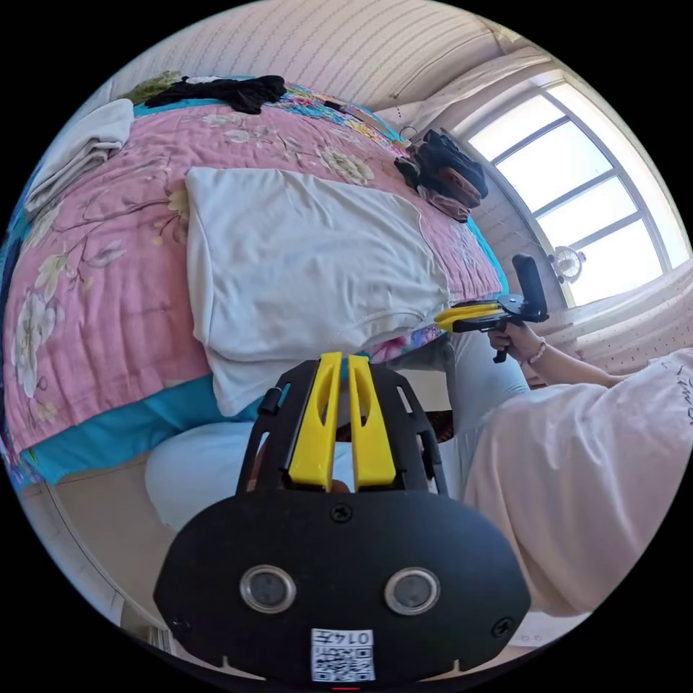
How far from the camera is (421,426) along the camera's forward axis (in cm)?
7.7

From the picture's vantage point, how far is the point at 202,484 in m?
0.146

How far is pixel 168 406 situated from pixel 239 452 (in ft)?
0.308

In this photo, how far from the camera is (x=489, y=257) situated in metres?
0.889

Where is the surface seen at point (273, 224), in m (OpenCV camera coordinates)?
(-0.099, -0.172, 0.229)

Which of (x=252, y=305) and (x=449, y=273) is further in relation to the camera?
(x=449, y=273)

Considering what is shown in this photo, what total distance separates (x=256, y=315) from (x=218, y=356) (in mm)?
56

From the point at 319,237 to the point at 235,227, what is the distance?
11.9cm

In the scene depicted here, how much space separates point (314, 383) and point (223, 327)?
0.428 ft

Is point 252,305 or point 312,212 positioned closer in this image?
point 252,305

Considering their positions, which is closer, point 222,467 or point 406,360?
point 222,467

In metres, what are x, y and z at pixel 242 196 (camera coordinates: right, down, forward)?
(-0.151, -0.224, 0.215)

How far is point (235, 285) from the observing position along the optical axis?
182mm

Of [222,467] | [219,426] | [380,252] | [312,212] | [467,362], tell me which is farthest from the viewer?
[467,362]

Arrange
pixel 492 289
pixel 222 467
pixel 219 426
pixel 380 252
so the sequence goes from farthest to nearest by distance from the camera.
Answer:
pixel 492 289
pixel 380 252
pixel 219 426
pixel 222 467

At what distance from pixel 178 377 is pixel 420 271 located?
0.442 meters

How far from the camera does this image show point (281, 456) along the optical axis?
0.064 meters

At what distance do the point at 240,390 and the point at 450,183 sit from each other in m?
0.890

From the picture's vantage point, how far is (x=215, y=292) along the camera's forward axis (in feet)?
0.547

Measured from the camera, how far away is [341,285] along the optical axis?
266 millimetres

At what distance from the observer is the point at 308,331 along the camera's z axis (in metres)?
0.230

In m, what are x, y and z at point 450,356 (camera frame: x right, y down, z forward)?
(0.301, 0.009, 0.551)

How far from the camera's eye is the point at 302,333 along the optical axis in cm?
22.6
